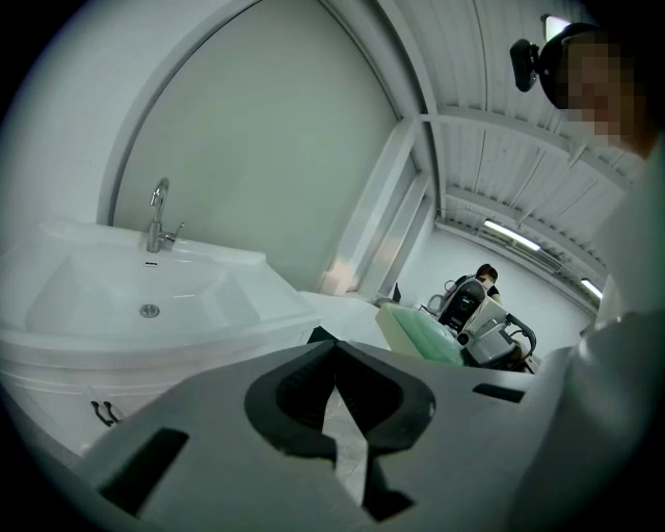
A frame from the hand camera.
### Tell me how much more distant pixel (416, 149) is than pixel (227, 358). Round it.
approximately 1.3 meters

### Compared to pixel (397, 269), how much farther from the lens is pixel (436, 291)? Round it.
approximately 0.5 meters

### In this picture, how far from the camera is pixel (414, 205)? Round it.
approximately 2.0 meters

